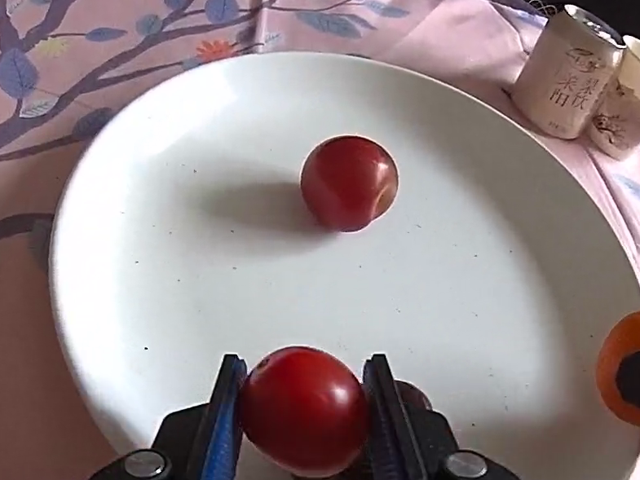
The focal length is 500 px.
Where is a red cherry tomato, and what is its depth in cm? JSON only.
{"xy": [302, 408], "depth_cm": 9.7}
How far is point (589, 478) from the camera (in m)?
0.148
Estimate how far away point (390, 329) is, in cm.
19.6
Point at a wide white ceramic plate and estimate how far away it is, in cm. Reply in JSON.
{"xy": [492, 279], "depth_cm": 22.5}
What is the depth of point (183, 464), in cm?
7.8
